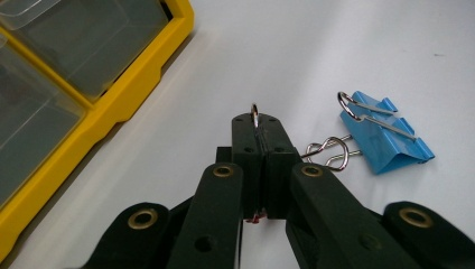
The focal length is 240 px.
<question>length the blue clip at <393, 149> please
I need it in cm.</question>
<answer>Probably 4.6 cm.</answer>
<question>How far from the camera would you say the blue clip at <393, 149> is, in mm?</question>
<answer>It's roughly 110 mm from the lens.</answer>
